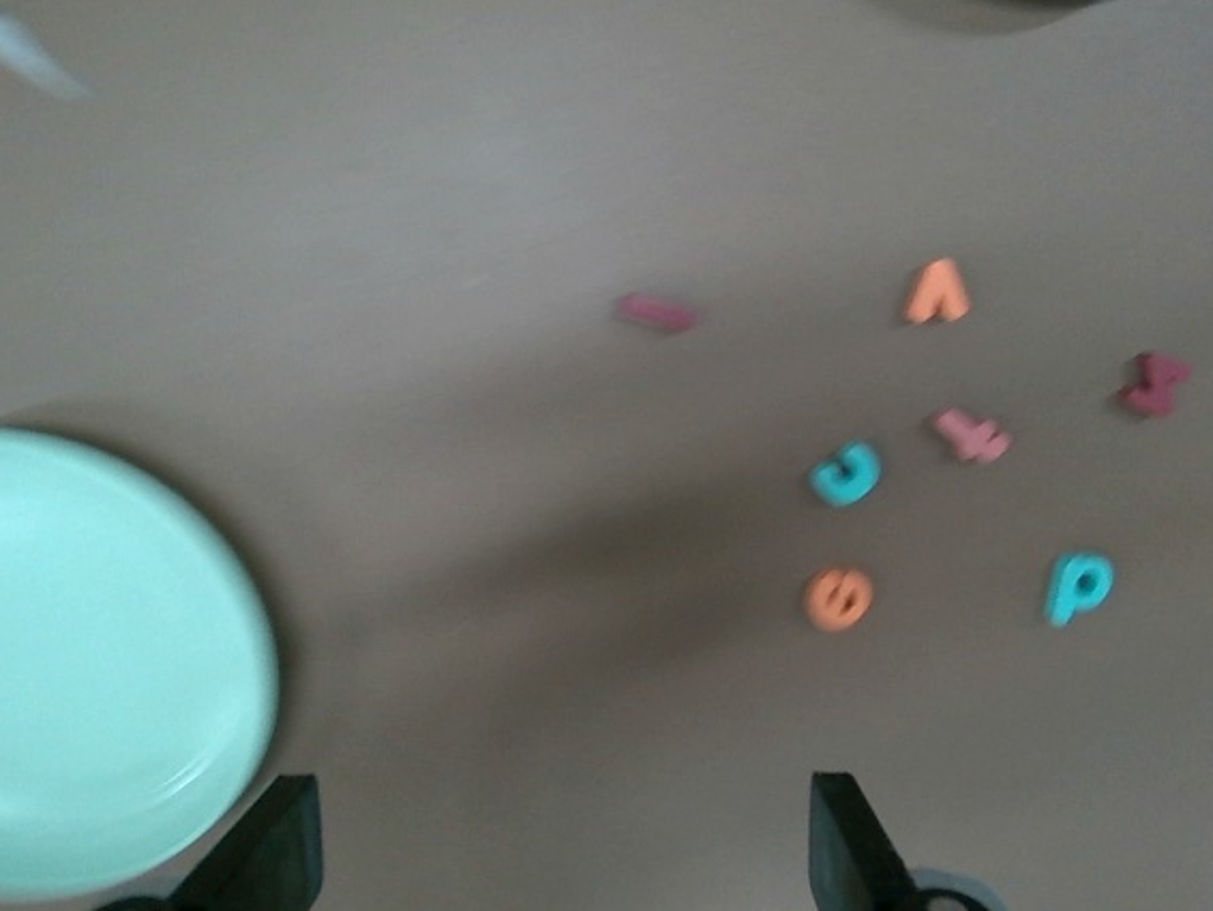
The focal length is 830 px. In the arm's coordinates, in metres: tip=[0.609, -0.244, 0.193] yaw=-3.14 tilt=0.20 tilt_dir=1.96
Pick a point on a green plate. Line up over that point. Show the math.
Green plate: pixel (58, 661)
Where the gripper would land: (559, 499)
Error right in the picture ~ -0.211 m
Error up in the picture ~ -0.059 m
Picture right, in the arm's axes = (cos(yaw), sin(yaw)) = (cos(-3.14), sin(-3.14)) = (-1.000, -0.002)
Picture up, in the arm's axes = (-sin(yaw), cos(yaw)) = (0.002, -1.000)
Move = error right * picture right + error up * picture up = -0.211 * (-1.000, -0.002) + (-0.059) * (0.002, -1.000) = (0.211, 0.059) m
Goal = tip + move = (0.609, -0.244) + (0.211, 0.059) = (0.820, -0.185) m
Distance to move = sqrt(0.211**2 + 0.059**2) = 0.219 m
Lined up before the move (within 0.02 m)? 0.219 >= 0.02, so no
